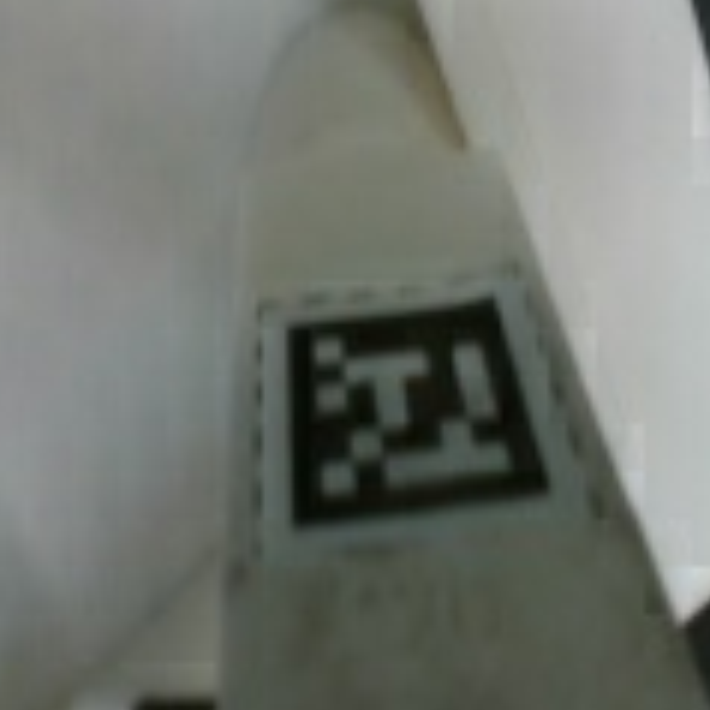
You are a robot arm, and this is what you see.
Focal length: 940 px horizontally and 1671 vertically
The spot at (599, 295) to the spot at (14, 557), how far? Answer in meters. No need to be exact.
0.10 meters

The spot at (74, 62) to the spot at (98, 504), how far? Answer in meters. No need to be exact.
0.04 meters

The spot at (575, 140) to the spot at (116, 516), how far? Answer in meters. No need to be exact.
0.09 meters

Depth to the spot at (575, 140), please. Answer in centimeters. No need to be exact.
11 centimeters

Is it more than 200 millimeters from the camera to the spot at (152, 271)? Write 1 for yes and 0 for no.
0

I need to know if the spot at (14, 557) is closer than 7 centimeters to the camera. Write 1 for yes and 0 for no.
0

